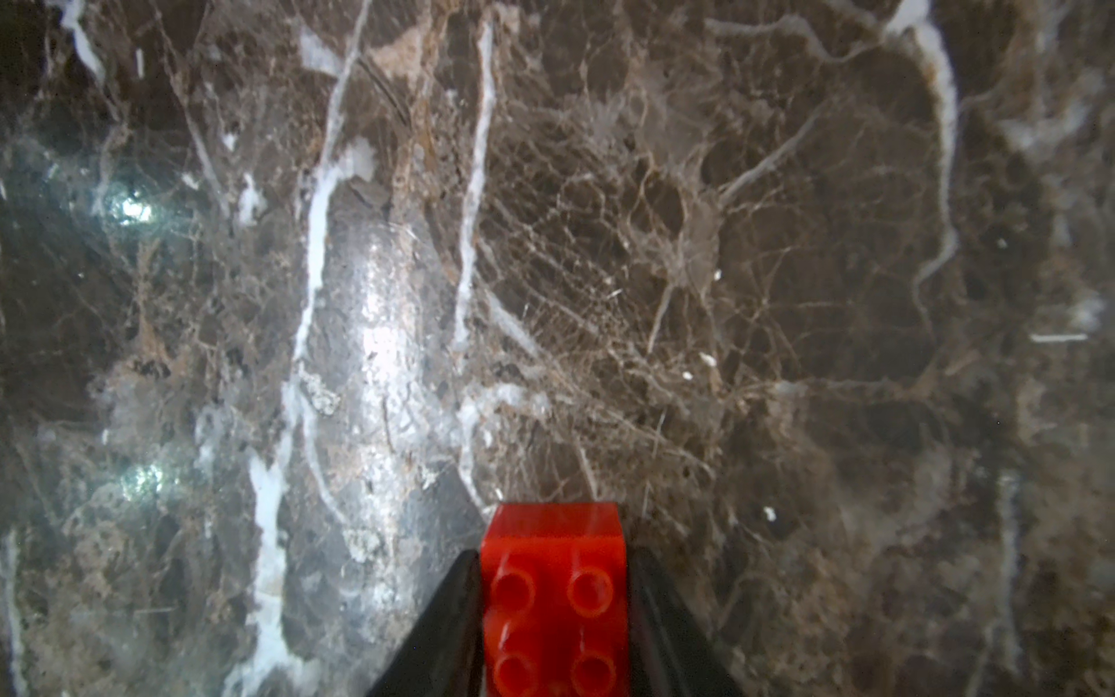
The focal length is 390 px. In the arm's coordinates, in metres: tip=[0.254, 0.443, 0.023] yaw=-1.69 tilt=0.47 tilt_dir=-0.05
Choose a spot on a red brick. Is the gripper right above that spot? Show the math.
Red brick: pixel (554, 597)
Where the gripper would land: (558, 569)
Error right in the picture ~ 0.000 m
Error up in the picture ~ 0.001 m
Picture right, in the arm's axes = (cos(yaw), sin(yaw)) = (cos(-1.69), sin(-1.69)) = (-0.119, -0.993)
Picture up, in the arm's axes = (-sin(yaw), cos(yaw)) = (0.993, -0.119)
Move = error right * picture right + error up * picture up = 0.000 * (-0.119, -0.993) + 0.001 * (0.993, -0.119) = (0.001, 0.000) m
Goal = tip + move = (0.254, 0.443) + (0.001, 0.000) = (0.255, 0.443) m
Length of the move = sqrt(0.001**2 + 0.000**2) = 0.001 m
Lined up (within 0.02 m)? 0.001 < 0.02, so yes
